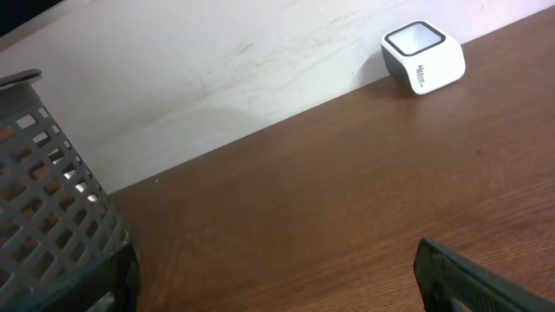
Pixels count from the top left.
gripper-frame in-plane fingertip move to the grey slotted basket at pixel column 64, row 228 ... Left 0.241 meters, down 0.138 meters
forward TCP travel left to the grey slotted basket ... 0.175 meters
